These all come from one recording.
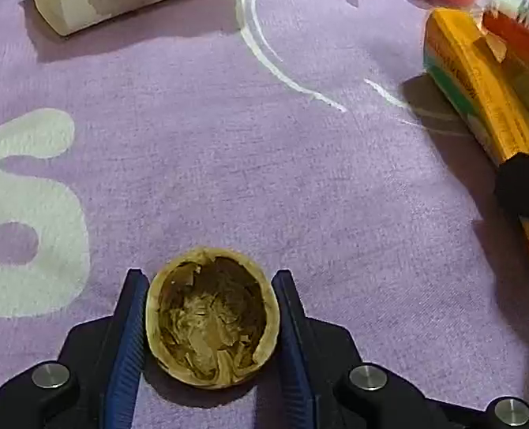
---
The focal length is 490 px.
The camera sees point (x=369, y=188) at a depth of 15.2 centimetres.
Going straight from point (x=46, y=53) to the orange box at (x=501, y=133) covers 16.5 centimetres.
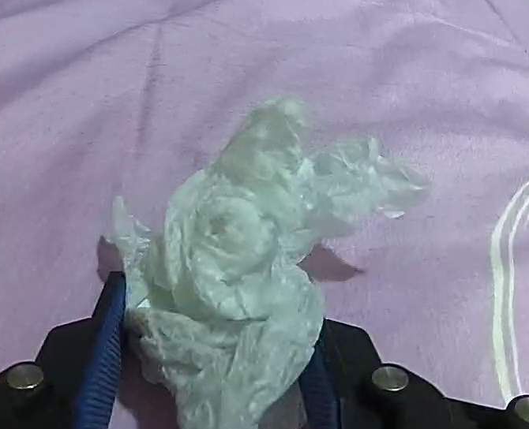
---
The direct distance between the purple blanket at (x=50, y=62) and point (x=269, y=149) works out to 11.4 centimetres.
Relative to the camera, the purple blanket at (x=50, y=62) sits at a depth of 17.0 centimetres.
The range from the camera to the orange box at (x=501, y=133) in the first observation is 14.0 centimetres.
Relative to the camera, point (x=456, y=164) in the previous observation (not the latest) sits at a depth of 16.8 centimetres.
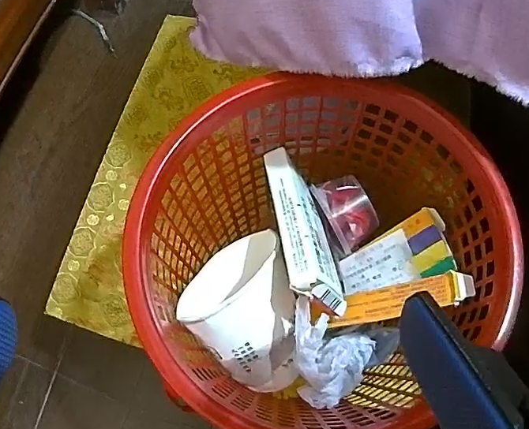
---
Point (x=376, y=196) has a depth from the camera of 35.1 centimetres.
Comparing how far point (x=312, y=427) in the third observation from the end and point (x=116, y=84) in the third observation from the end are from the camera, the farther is point (x=116, y=84) in the third observation from the end.
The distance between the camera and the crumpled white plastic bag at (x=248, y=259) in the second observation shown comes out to 9.8 centimetres.
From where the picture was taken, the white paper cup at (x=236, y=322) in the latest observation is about 27.3 centimetres away.
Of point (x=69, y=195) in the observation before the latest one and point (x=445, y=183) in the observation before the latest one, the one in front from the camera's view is point (x=69, y=195) in the observation before the latest one.
